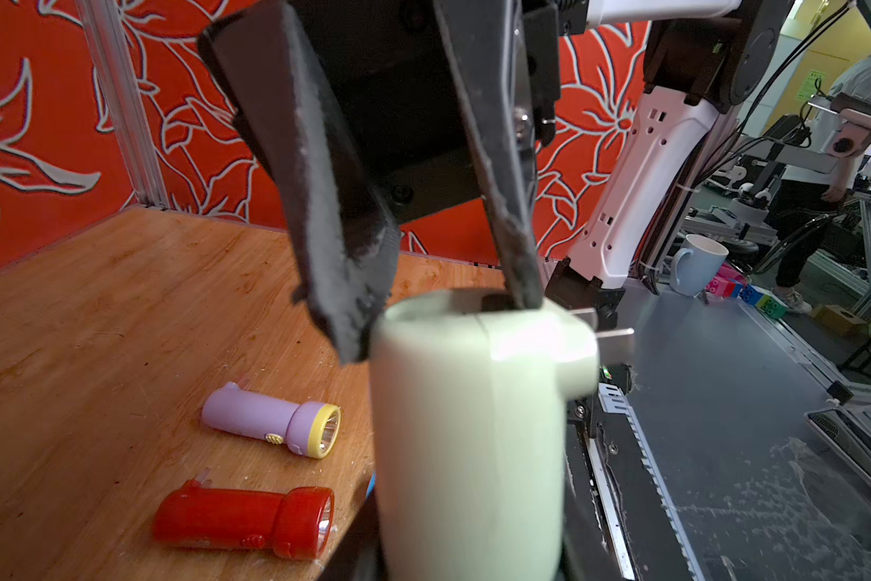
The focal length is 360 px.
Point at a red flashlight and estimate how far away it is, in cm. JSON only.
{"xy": [202, 518], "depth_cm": 26.5}
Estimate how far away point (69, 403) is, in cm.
34.6
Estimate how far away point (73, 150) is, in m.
0.557
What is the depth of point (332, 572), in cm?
6.7
